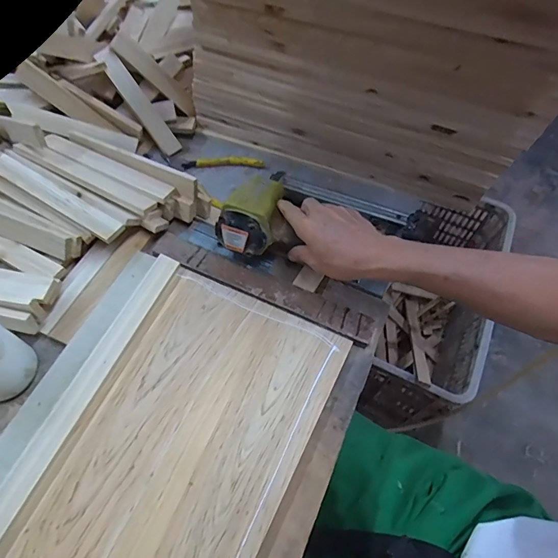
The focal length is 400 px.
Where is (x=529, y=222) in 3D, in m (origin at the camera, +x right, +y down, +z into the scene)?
(0.928, -0.210, 1.490)

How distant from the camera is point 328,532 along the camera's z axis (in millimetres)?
432

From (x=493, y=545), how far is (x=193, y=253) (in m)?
0.41

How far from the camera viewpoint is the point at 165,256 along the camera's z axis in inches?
19.13

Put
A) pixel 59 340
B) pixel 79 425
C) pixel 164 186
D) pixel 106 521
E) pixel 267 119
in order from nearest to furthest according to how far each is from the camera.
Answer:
1. pixel 106 521
2. pixel 79 425
3. pixel 59 340
4. pixel 164 186
5. pixel 267 119

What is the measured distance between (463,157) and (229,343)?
1.193ft

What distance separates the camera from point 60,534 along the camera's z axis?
0.34 metres

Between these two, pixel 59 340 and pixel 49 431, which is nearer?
pixel 49 431

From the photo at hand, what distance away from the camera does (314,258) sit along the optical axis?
0.42 meters

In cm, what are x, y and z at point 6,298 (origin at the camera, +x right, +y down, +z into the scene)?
(-27.3, 2.0, 40.4)

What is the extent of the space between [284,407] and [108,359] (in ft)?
0.62

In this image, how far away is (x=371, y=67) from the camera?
17.98 inches

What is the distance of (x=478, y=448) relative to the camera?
1.07 m

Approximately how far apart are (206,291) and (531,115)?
406 mm

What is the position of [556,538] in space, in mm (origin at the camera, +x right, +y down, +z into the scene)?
(239, 223, 346)

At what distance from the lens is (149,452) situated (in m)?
0.38

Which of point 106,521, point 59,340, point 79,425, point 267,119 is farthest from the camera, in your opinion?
point 267,119

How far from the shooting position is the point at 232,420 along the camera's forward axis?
0.40 meters

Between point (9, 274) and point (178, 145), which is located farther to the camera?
point (178, 145)

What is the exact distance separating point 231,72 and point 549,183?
156.1 cm

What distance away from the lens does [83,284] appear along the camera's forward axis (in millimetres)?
470

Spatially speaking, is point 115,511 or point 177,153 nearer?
point 115,511

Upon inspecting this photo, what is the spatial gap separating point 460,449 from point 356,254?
3.088 ft
